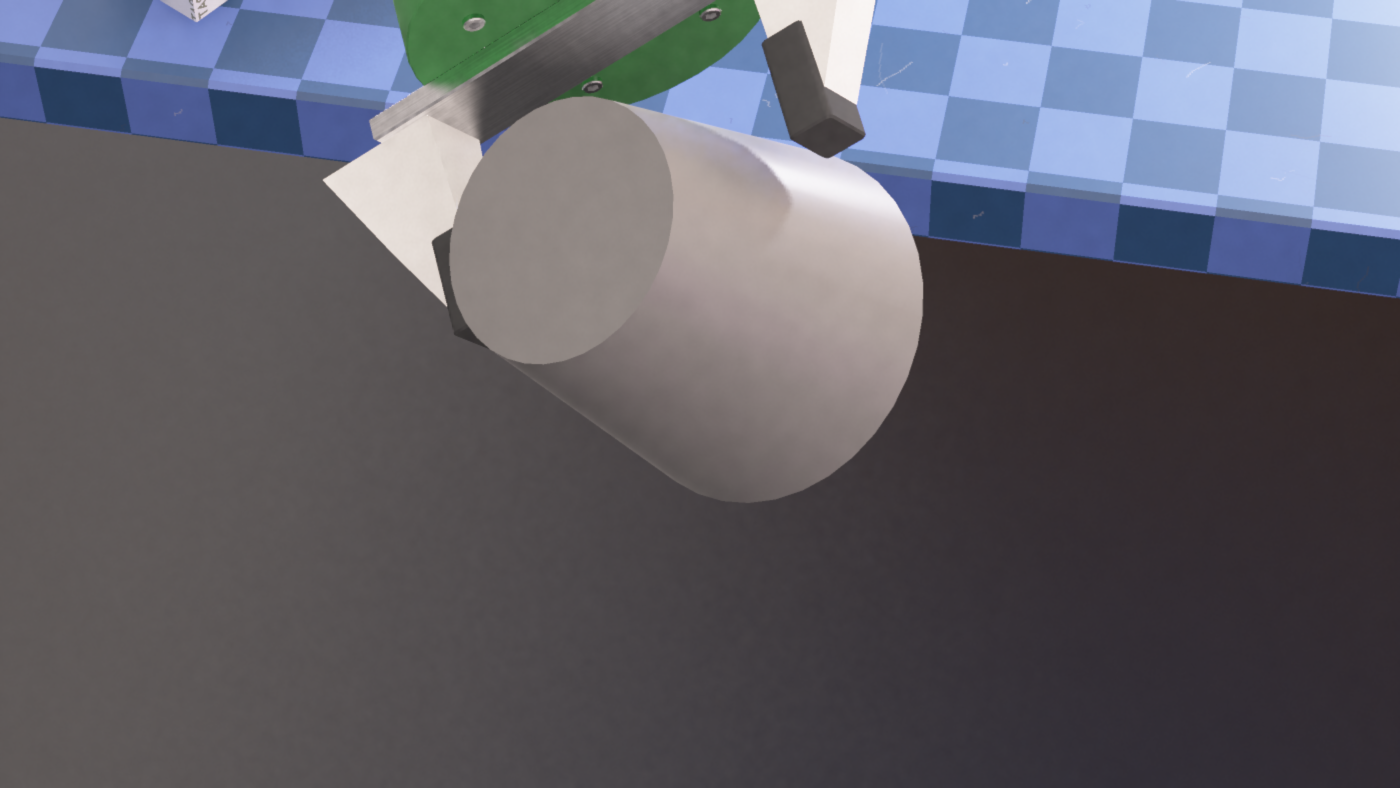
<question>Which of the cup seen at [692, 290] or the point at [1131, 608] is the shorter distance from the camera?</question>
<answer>the cup seen at [692, 290]</answer>
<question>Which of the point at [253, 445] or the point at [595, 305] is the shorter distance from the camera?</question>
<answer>the point at [595, 305]</answer>
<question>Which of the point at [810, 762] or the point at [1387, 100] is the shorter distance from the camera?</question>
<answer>the point at [1387, 100]</answer>
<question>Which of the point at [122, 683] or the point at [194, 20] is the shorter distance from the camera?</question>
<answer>the point at [194, 20]</answer>
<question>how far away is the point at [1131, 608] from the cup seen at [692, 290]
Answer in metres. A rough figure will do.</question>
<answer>1.4 metres</answer>
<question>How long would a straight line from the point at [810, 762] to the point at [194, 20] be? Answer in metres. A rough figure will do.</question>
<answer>1.0 metres</answer>
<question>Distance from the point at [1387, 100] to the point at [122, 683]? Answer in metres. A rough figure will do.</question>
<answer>1.1 metres</answer>
